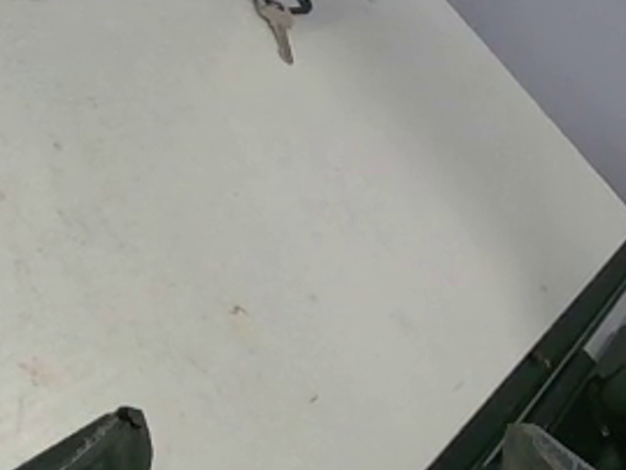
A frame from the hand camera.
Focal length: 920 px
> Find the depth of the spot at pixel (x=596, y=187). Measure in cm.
70.1 centimeters
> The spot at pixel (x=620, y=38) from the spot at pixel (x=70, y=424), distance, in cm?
57.1 centimeters
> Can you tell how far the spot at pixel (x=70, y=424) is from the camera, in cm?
31.2 centimeters
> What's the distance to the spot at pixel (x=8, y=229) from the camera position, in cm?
34.9 centimeters
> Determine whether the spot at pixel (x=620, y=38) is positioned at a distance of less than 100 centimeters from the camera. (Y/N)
Y
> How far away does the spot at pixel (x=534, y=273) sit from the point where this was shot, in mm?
564 millimeters
